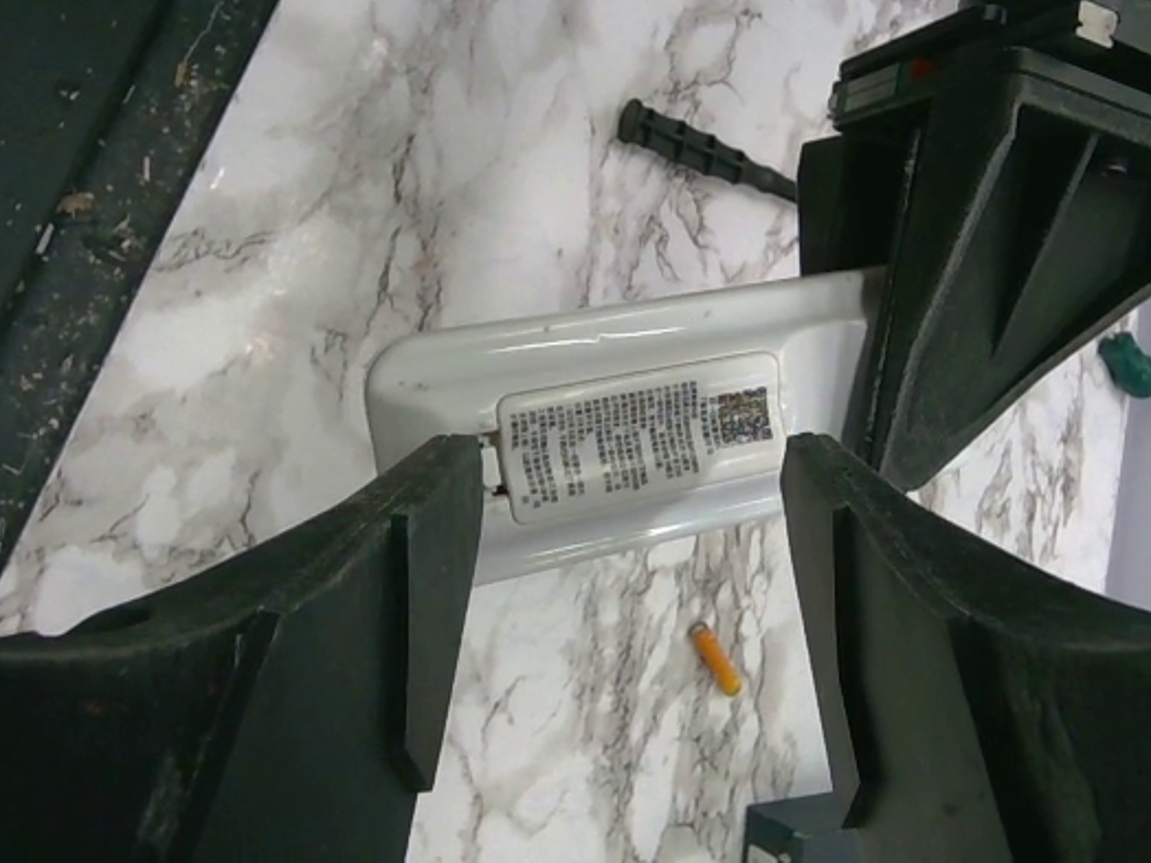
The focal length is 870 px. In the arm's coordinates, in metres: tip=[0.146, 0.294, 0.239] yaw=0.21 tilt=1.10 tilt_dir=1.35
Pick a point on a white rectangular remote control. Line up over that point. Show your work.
White rectangular remote control: pixel (620, 435)
Spot straight below the gripper: (596, 452)
Gap right in the picture ~ 0.005 m
Gap up in the picture ~ 0.002 m
Picture right, in the arm's axes = (cos(yaw), sin(yaw)) = (cos(0.21), sin(0.21)) = (0.978, 0.208)
Picture up, in the arm's axes = (-sin(yaw), cos(yaw)) = (-0.208, 0.978)
Move = gap right * picture right + gap up * picture up = 0.005 * (0.978, 0.208) + 0.002 * (-0.208, 0.978) = (0.004, 0.003) m
Goal = tip + move = (0.146, 0.294) + (0.004, 0.003) = (0.150, 0.297) m
Length of the move = sqrt(0.004**2 + 0.003**2) = 0.005 m
Already lined up (within 0.02 m)? 0.005 < 0.02, so yes
